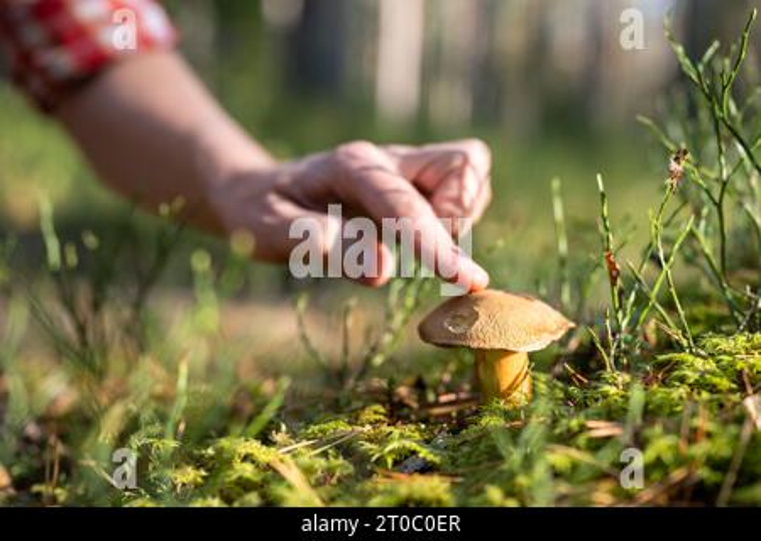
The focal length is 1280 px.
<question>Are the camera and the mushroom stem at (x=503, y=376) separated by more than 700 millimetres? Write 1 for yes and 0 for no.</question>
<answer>0</answer>
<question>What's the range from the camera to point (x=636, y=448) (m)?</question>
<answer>0.455 metres</answer>
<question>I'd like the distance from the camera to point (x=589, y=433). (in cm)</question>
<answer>46.2 centimetres</answer>
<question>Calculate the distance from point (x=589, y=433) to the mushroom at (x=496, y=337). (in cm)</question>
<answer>6.3 centimetres</answer>
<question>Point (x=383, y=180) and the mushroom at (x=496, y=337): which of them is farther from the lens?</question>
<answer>point (x=383, y=180)</answer>
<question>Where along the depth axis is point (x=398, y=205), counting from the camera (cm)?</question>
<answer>57.2 centimetres</answer>
